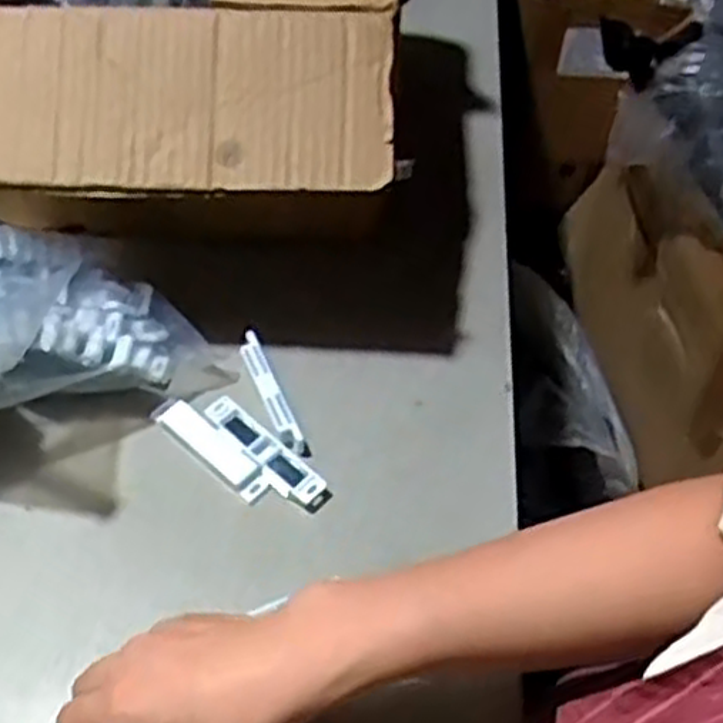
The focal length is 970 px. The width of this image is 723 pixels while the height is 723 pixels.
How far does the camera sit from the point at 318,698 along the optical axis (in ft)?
1.376

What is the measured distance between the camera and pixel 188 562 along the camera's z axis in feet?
1.888

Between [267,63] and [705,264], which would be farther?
[705,264]

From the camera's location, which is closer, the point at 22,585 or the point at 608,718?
the point at 608,718

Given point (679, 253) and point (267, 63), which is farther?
point (679, 253)

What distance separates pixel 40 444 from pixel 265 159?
0.773 feet

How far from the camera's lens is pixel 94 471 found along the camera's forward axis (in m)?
0.601

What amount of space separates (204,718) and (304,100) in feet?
1.118

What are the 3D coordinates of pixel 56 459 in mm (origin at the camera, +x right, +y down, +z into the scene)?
(-198, 64, 609)

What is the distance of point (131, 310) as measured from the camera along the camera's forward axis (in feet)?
2.066

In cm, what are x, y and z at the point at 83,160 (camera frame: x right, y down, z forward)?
(-16.0, -11.6, 54.7)

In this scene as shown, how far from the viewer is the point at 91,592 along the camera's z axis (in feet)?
1.831

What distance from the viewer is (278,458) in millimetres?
606

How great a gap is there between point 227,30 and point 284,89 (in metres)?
0.048

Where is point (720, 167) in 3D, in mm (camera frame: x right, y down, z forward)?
(280, -152, 794)

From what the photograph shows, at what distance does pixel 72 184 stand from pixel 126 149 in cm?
3.7

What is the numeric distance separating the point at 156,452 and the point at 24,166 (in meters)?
0.192

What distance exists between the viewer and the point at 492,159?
79.1 cm

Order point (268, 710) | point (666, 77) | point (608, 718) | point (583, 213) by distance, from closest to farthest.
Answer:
point (608, 718) < point (268, 710) < point (666, 77) < point (583, 213)

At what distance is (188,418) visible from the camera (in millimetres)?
618

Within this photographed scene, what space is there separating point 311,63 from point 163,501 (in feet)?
0.905

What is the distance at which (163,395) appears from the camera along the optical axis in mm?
638

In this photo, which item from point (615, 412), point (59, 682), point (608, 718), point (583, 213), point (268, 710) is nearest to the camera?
point (608, 718)
